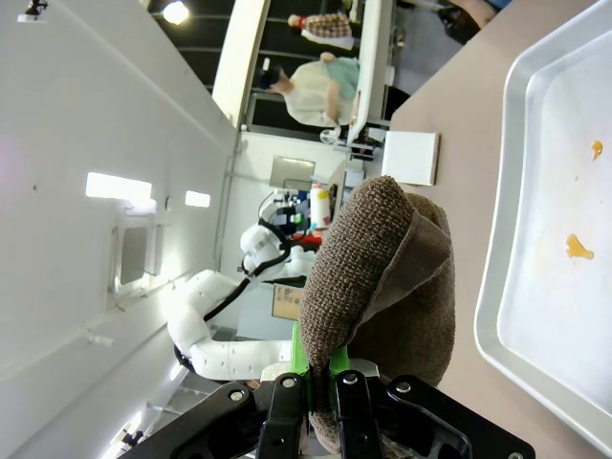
spatial distance the surface at (47, 327) to the surface at (181, 207): 2.3 meters.
the surface at (195, 95) depth value: 3.7 meters.
straight-line distance the surface at (24, 229) to the surface at (207, 209): 3.3 meters.
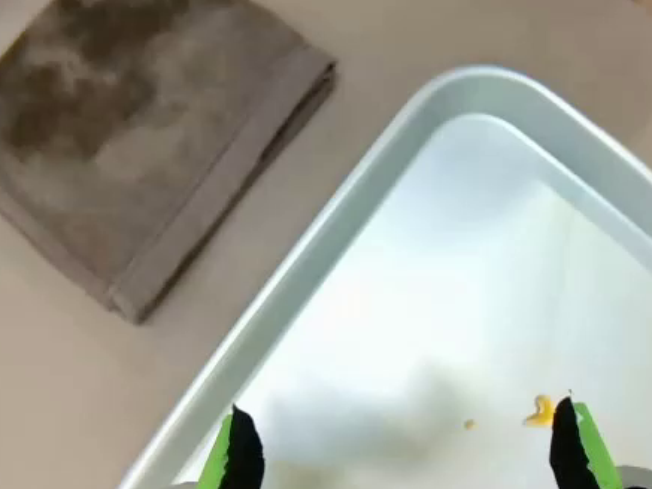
spatial distance the surface at (263, 43) to the surface at (67, 465): 0.2 meters.
the surface at (288, 464) depth value: 0.2 meters.
straight-line distance the surface at (436, 279) to the surface at (288, 464): 0.1 meters.
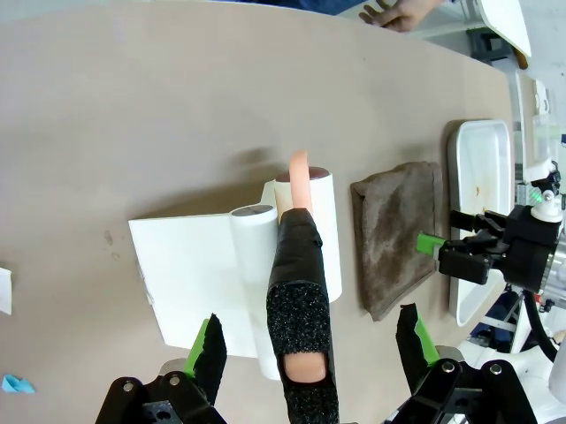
spatial distance the surface at (116, 399) to the surface at (516, 273): 0.4 meters.
the surface at (302, 310) depth value: 0.1 meters.
straight-line distance the surface at (188, 293) to the surface at (498, 335): 2.4 meters.
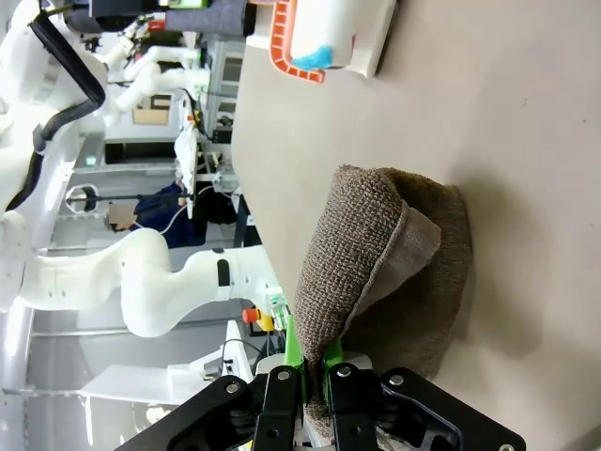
spatial distance the surface at (156, 364) to the surface at (219, 315): 0.9 meters.
the surface at (163, 71) depth value: 1.7 meters.
straight-line distance the surface at (576, 393) to the surface at (457, 353): 0.1 meters.
